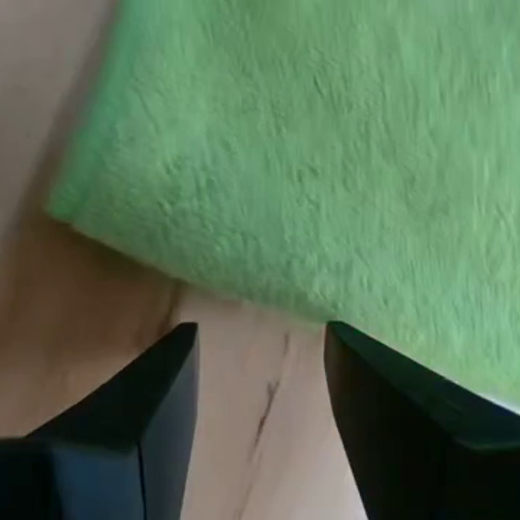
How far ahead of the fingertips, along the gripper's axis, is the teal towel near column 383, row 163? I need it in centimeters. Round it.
4cm along the approach axis.
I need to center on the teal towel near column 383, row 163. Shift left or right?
I'd say right.
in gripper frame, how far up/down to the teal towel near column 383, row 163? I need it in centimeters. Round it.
You'd move 4cm up.
